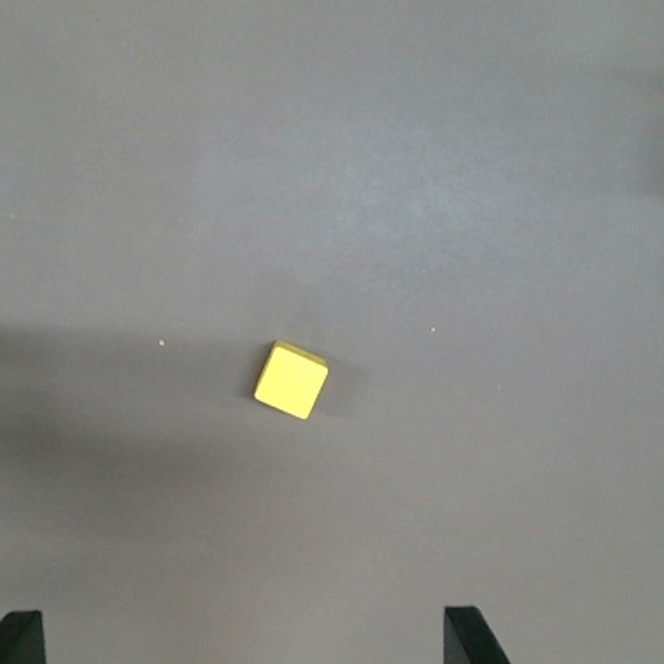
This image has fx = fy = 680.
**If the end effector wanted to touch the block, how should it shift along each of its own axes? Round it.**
1 inch right, then 0 inches up, then 16 inches forward.

